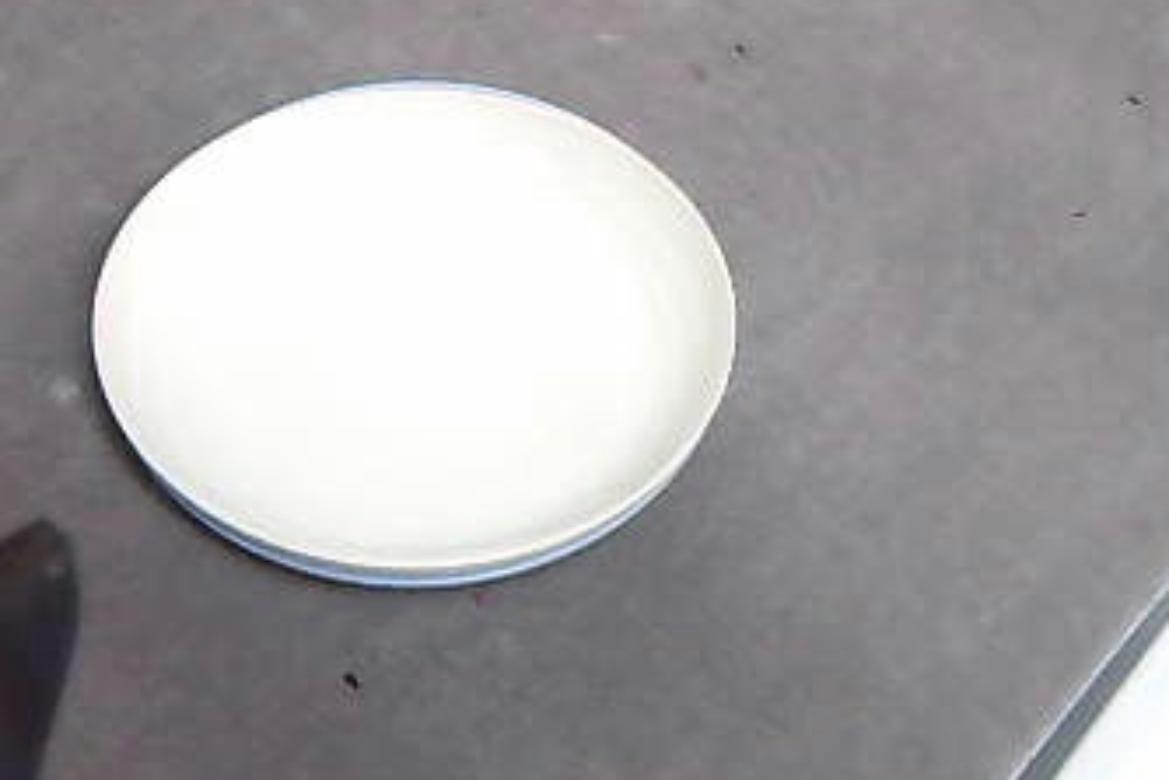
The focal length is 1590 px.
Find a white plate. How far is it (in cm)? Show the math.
Pixel: (414, 330)
Endpoints: (96, 334), (733, 334)
Size in the image = 733 - 96 = 637 px
Real size: about 20.7 cm
Distance = focal length * real size / size in the image = 1590 * 20.7 / 637 = 51.7 cm
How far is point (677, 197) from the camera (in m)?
0.578
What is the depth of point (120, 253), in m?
0.526
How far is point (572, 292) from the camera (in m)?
0.551
